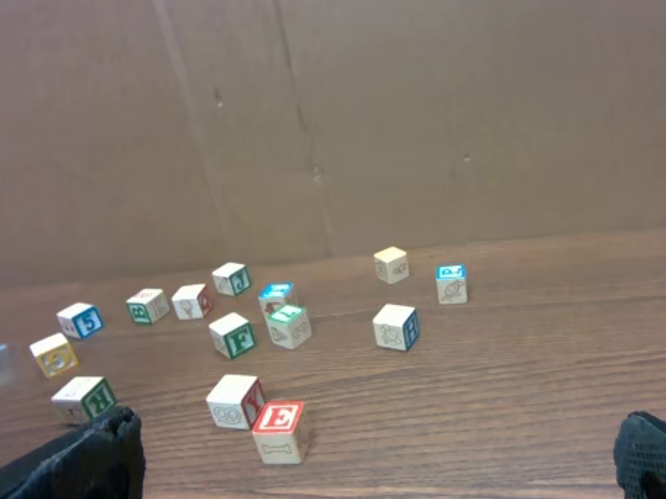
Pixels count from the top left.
Q: I'm curious how wide the green-faced cube located at (230,329) is. Use metres. No need to be exact.
A: 0.04 meters
Q: Which is closer: the pale wooden cube located at (237,396), the green-faced cube located at (230,329)?
A: the pale wooden cube
Q: what is distance of the top cube located at (392,270) to the camera
Use metres. No need to be exact.
A: 0.55 meters
